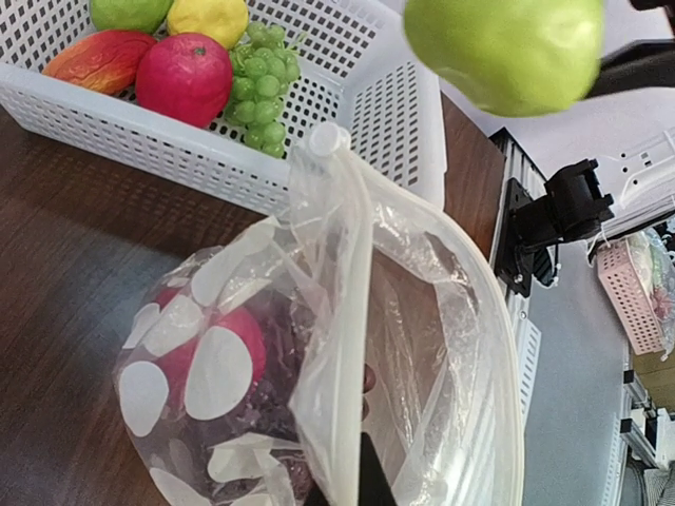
Could you tell me how far apart the spot at pixel [276, 72] and the spot at pixel [107, 240] really are (centimeters)? Format: JSON
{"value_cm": 18.3}
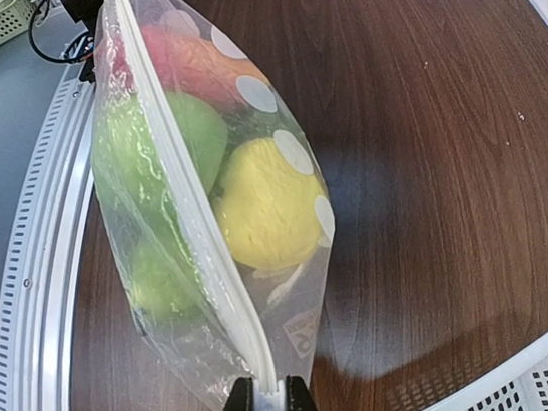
Could you tell me how far apart the spot at pixel [478, 202] and the spot at pixel [438, 314] really are (centimeters)? Format: JSON
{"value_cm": 12.2}
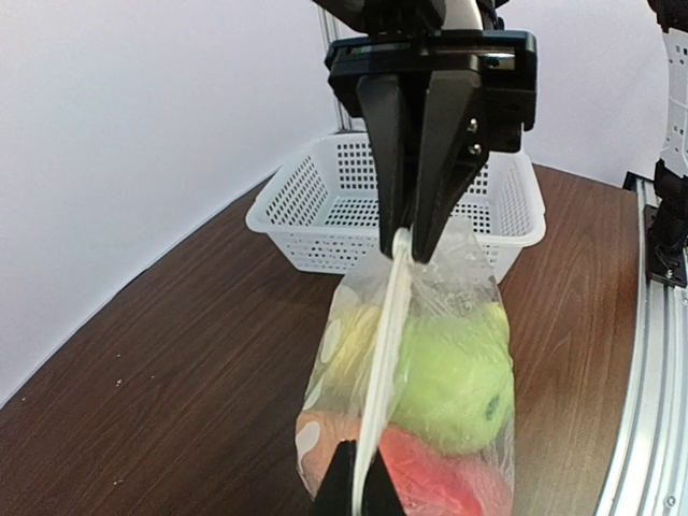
Could you tell me how far apart the spot at pixel [636, 420] and the spot at pixel [276, 260] really are (centimeters)? Format: JSON
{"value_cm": 50.2}
